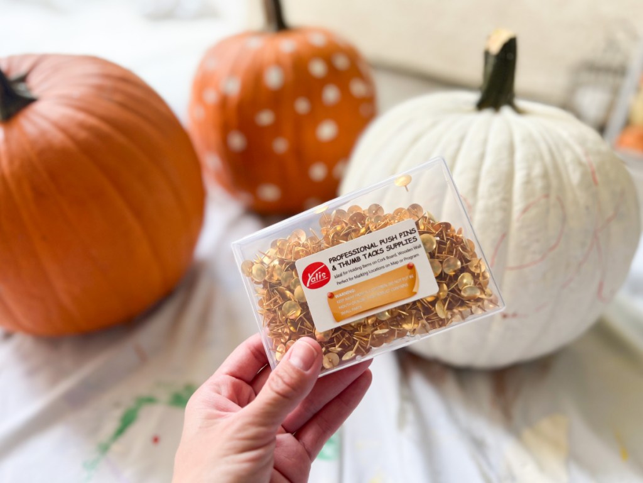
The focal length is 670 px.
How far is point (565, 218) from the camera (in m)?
0.403
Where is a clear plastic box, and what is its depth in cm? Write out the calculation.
Position in the image: (369, 270)
Edge pixels: (249, 300), (477, 243)
Span in the image = sqrt((477 - 249)^2 + (300 - 243)^2) = 235 px
Actual span: about 11.2 cm
Distance from the camera = focal length * actual span / span in the image = 670 * 11.2 / 235 = 31.9 cm
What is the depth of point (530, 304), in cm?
41.4
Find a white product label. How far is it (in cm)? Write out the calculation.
Position in the image: (366, 276)
Edge pixels: (306, 297), (425, 254)
Span in the image = sqrt((425 - 306)^2 + (297 - 254)^2) = 127 px
Actual span: about 5.9 cm
Distance from the camera = focal length * actual span / span in the image = 670 * 5.9 / 127 = 31.1 cm
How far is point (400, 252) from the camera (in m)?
0.313
